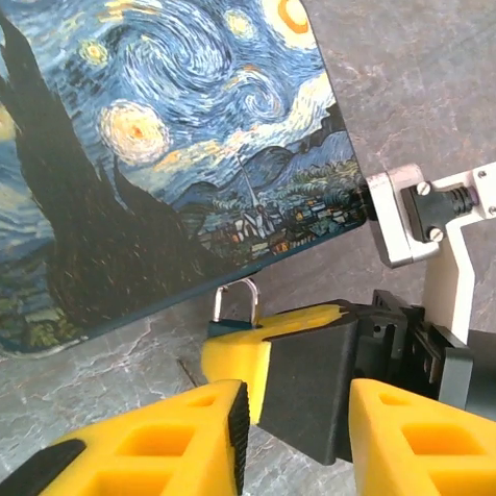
Operator: Estimate the sideways and vertical offset of the blue painted box at <141, 152> from the gripper's line of sight. [cm] Roughly is fine.
Robot: About 6 centimeters to the left and 4 centimeters up.
Operator: I need to line up with the silver shackle at <237, 301>. How far sideways (cm)? Roughly is fine.
Robot: It comes to 4 centimeters to the left.
Operator: Estimate how much forward motion is left before the fingertips come level with the blue painted box at <141, 152>. [cm] Roughly is fine.
Robot: The blue painted box at <141, 152> is 7 centimeters ahead.
